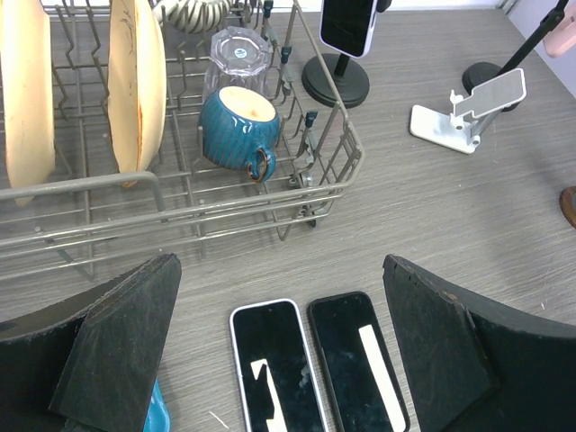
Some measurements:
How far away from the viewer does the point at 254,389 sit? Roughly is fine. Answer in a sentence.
Its depth is about 34cm.
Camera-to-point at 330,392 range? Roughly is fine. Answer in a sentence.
The point at 330,392 sits about 35cm away.
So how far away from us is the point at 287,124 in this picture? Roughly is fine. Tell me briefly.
Looks like 52cm.
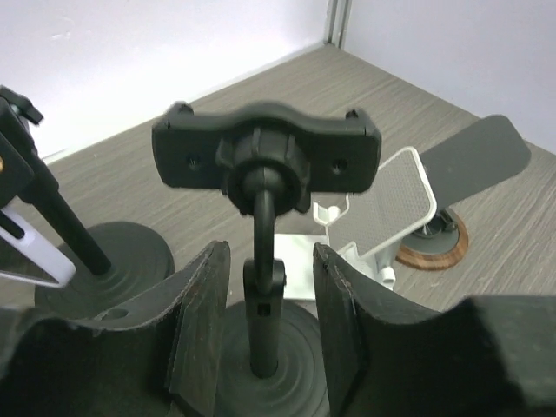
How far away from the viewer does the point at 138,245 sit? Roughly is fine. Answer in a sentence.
Its depth is about 30cm.
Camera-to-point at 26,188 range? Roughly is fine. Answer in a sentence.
The point at 26,188 sits about 19cm away.
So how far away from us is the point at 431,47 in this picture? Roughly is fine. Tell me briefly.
Looks like 52cm.
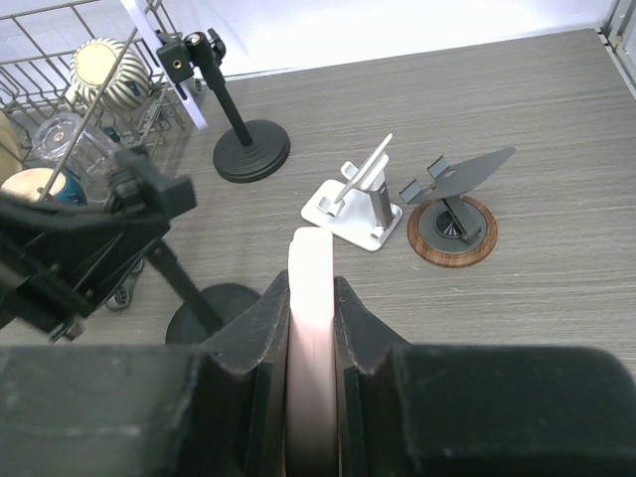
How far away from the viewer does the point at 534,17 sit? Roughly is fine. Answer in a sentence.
Its depth is about 59cm.
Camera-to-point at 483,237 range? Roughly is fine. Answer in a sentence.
The point at 483,237 sits about 40cm away.
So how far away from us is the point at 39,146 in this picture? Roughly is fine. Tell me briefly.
Looks like 45cm.
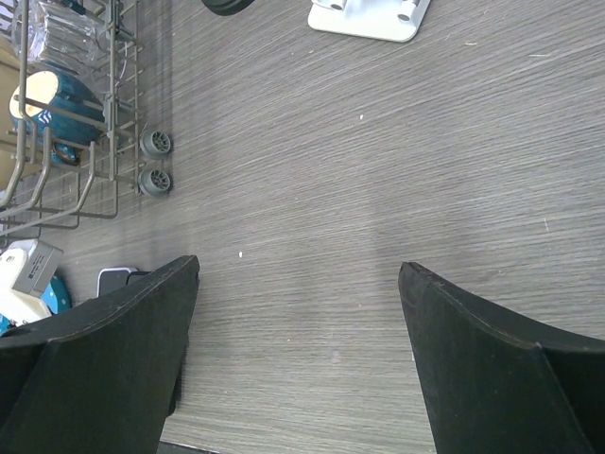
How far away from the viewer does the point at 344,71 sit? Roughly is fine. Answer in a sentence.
Its depth is about 33cm.
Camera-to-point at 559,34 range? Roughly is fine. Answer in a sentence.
The point at 559,34 sits about 24cm away.
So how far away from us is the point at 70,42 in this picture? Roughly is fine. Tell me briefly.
Looks like 39cm.
